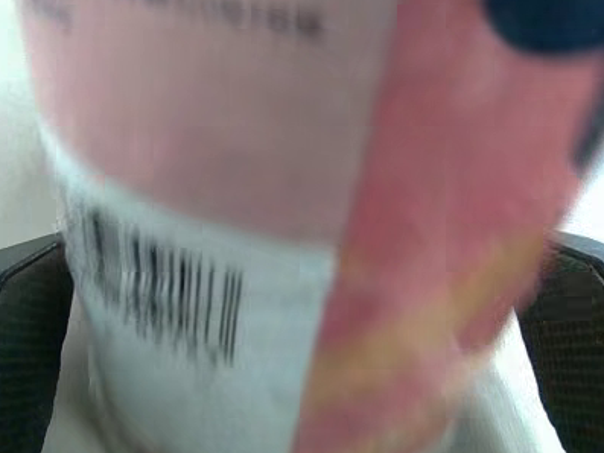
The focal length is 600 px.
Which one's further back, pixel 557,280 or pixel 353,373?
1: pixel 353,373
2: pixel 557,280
2
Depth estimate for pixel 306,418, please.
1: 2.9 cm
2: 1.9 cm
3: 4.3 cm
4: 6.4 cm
4
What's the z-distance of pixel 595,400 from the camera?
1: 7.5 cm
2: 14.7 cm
1
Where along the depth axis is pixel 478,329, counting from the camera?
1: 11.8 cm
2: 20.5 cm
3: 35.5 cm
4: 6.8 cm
4
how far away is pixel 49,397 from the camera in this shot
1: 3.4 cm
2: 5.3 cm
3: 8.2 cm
3
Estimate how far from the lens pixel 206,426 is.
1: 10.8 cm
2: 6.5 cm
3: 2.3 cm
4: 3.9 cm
2
